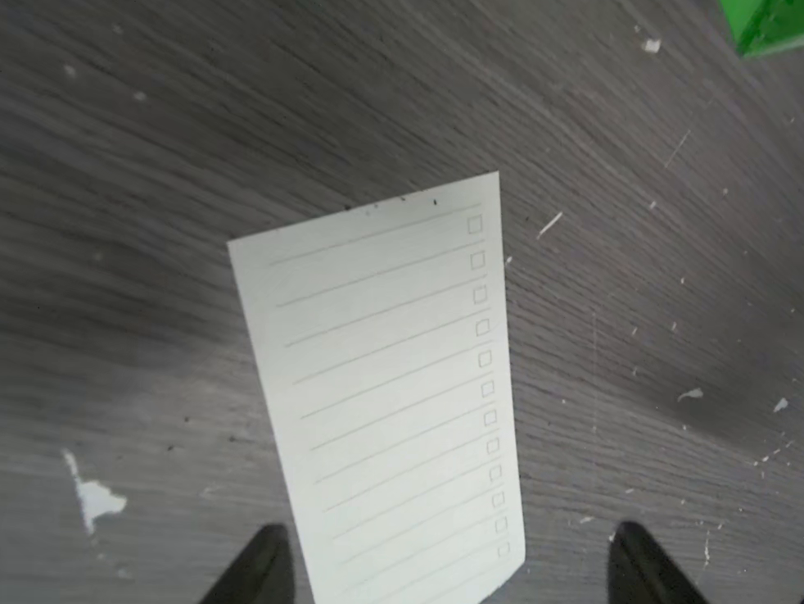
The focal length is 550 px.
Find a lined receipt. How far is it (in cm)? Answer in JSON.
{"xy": [374, 286], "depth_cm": 13.4}
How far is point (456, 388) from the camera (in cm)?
15.6
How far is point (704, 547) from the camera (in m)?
0.260
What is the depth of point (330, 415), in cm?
13.8
